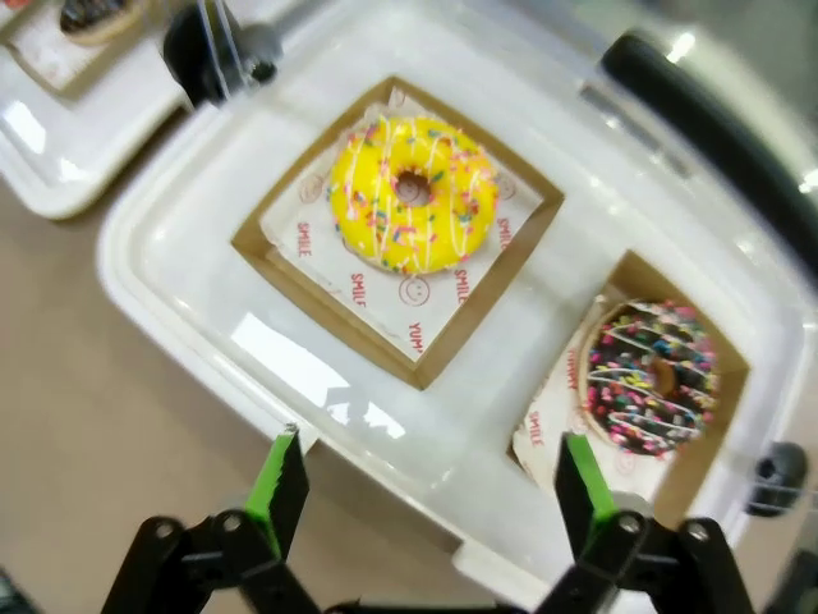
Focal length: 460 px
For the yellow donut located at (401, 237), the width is 92 mm.
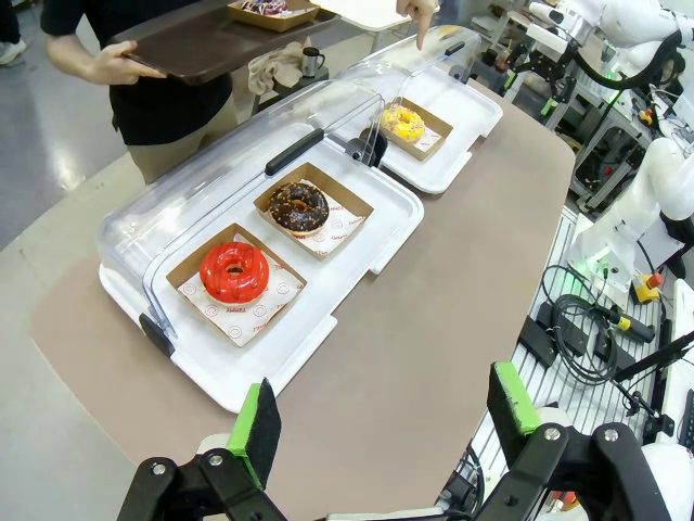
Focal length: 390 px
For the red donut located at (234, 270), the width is 91 mm.
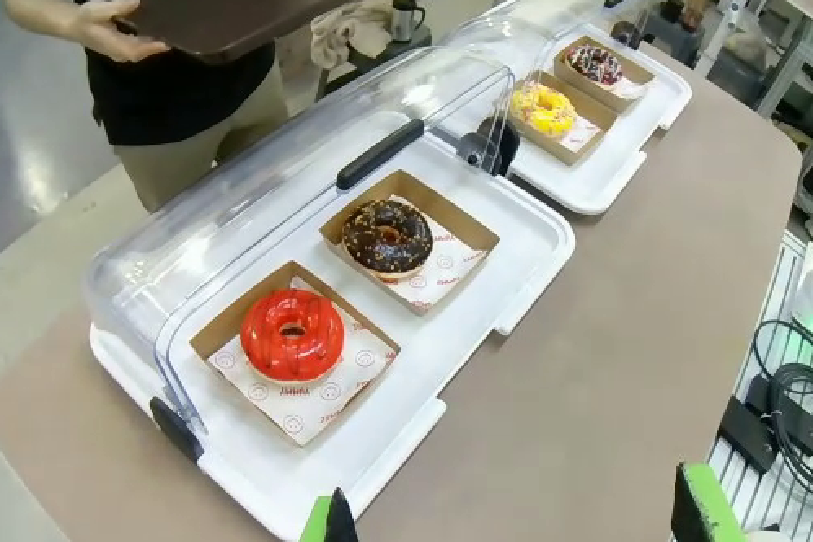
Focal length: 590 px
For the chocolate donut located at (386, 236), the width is 91 mm.
